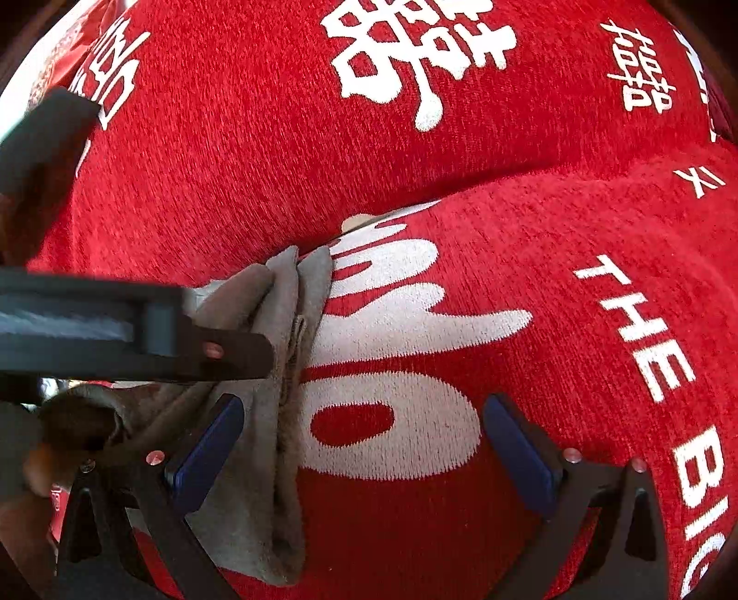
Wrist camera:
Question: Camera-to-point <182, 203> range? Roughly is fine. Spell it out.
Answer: two hundred thirty-eight millimetres

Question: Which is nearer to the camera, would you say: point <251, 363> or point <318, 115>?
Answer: point <251, 363>

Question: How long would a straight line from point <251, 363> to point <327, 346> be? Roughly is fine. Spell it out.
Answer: eighty millimetres

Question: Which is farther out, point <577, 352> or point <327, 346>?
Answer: point <327, 346>

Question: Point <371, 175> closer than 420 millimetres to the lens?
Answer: yes

